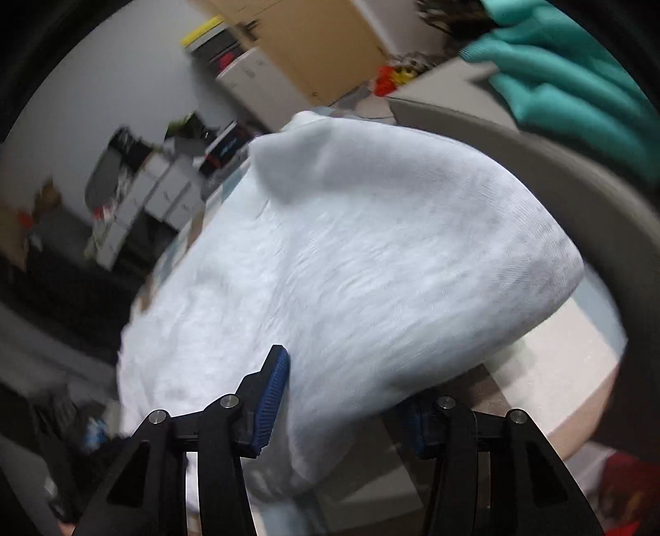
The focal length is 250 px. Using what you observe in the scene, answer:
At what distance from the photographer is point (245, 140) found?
1040 mm

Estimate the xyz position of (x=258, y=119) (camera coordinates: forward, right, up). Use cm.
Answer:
(112.1, -41.1, 89.0)

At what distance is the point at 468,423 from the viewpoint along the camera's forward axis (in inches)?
2.36

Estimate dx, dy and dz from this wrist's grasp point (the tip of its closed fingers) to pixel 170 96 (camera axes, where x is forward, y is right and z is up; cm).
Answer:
(95.3, -110.0, 130.0)

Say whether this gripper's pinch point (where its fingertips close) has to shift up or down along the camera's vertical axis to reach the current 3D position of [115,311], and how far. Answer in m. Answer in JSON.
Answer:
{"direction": "down", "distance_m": 0.176}

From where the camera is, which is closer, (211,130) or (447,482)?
(447,482)

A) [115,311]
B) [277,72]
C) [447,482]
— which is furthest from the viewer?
[115,311]

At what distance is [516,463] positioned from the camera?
0.041 metres

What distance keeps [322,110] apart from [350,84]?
5.234ft

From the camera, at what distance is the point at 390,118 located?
104.3 centimetres

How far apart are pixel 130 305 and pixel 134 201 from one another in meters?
0.853

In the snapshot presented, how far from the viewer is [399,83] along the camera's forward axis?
110.5cm

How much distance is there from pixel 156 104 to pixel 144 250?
1.138 metres

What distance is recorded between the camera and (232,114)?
54.43 inches

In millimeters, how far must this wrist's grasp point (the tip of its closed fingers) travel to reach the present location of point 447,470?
88

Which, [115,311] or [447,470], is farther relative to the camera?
[115,311]

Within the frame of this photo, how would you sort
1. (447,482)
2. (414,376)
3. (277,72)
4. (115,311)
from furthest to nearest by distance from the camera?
(115,311) > (277,72) > (414,376) > (447,482)

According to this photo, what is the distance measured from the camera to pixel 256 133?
1091 mm

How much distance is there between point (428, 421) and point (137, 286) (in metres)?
2.072

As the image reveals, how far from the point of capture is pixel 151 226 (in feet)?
5.152

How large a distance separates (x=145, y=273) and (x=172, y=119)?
1.134 meters

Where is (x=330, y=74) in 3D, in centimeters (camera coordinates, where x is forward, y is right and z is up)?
(141.2, -3.5, 154.8)

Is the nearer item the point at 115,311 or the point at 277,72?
the point at 277,72

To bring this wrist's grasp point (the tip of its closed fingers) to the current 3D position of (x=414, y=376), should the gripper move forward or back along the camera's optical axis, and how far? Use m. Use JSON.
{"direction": "back", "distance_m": 0.054}

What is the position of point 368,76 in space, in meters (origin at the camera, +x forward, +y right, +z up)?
(1.492, 0.266, 1.635)

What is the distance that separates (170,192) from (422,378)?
160.7 cm

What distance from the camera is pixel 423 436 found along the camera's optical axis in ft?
0.207
